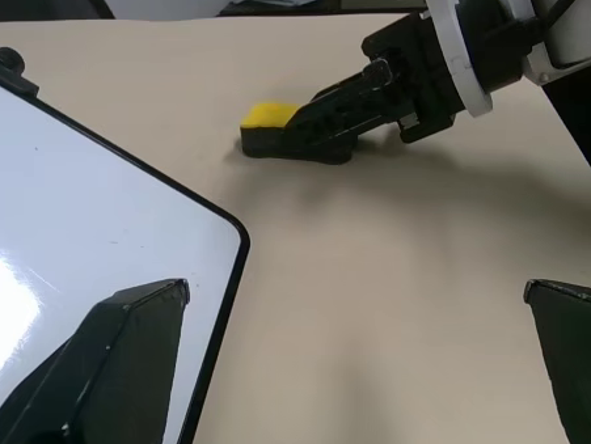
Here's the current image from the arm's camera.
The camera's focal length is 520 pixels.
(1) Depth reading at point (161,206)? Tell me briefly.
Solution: 0.216 meters, roughly.
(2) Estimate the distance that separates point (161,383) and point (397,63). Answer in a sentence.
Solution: I'd say 0.220 meters.
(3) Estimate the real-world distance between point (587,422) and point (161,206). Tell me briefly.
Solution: roughly 0.176 meters
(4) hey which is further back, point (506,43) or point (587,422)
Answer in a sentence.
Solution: I'd go with point (506,43).
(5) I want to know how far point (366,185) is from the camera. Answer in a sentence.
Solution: I'd say 0.299 meters.
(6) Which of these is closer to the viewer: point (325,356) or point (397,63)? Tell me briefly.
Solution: Closer: point (325,356)
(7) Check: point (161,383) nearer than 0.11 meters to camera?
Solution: Yes
